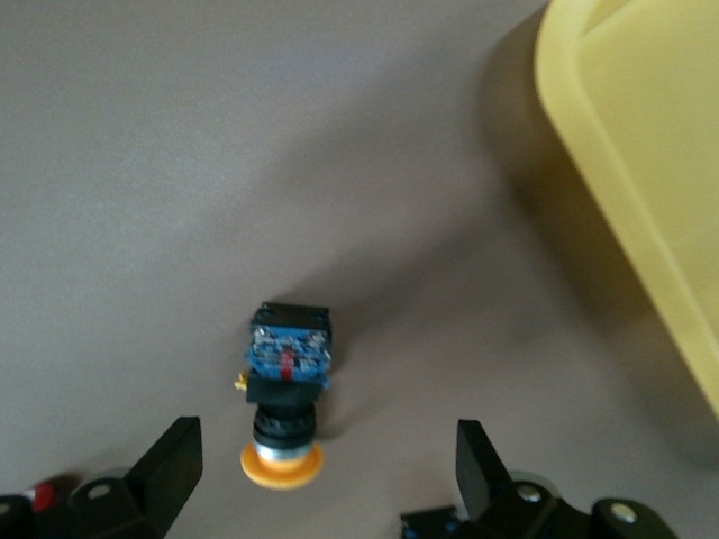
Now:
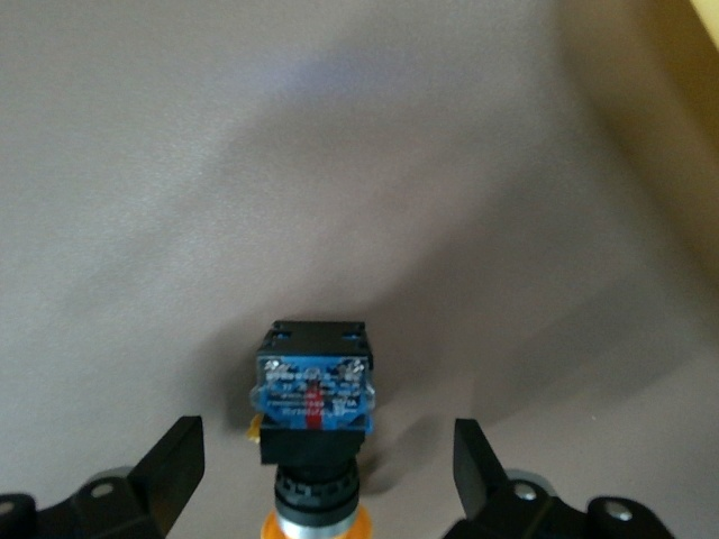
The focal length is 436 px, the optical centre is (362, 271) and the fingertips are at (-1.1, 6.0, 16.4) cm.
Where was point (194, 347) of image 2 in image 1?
[201, 317]
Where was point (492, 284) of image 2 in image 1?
[421, 288]
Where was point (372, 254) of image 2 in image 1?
[337, 260]
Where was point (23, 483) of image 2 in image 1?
[60, 414]
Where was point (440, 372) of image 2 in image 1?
[381, 349]
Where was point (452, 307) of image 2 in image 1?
[391, 302]
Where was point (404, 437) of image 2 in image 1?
[352, 395]
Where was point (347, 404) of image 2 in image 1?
[310, 363]
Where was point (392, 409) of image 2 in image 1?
[344, 373]
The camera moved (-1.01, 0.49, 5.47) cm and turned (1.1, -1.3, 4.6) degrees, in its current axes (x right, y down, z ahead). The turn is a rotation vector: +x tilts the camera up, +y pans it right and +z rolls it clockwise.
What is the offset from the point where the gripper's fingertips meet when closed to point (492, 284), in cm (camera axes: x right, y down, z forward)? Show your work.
In image 1: (421, 288)
Lens distortion: small
Corrected for the turn = (421, 288) rotated by (-1.1, 1.3, -4.6) degrees = (433, 291)
Shift in x = 433 - 492 = -59 px
Pixels from centre = 433 - 362 = 71 px
Depth = (focal length · move right - pixels from centre · move ahead) / shift = (436 · (-1.01) - 71 · 5.47) / (-59) = (-440.36 - 388.37) / (-59) = -828.73 / (-59) = 14.0 cm
Right of the camera = (x - centre x) · depth / focal length = (492 - 362) · 14.0 / 436 = 4.2 cm
Down from the camera = (y - centre y) · depth / focal length = (284 - 271) · 14.0 / 436 = 0.4 cm
From the fingertips = (right, down, depth) - fingertips = (4.2, 0.4, 14.0) - (-1.1, 6.0, 16.4) = (5.3, -5.6, -2.4) cm
If I closed now, would that point be between the fingertips? no
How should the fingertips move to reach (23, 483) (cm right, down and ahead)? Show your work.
In image 1: (60, 414)
Lens distortion: small
Corrected for the turn = (60, 414) rotated by (-1.1, 1.3, -4.6) degrees = (85, 444)
Shift in x = 85 - 23 = 62 px
Pixels from centre = 85 - 362 = -277 px
Depth = (focal length · move right - pixels from centre · move ahead) / shift = (436 · (-1.01) - (-277) · 5.47) / 62 = (-440.36 - (-1515.19)) / 62 = 1074.83 / 62 = 17.3 cm
Right of the camera ≈ -13.6 cm
Down from the camera ≈ 8.6 cm
From the fingertips = (right, down, depth) - fingertips = (-13.6, 8.6, 17.3) - (-1.1, 6.0, 16.4) = (-12.5, 2.6, 0.9) cm
If I closed now, would that point be between the fingertips? no
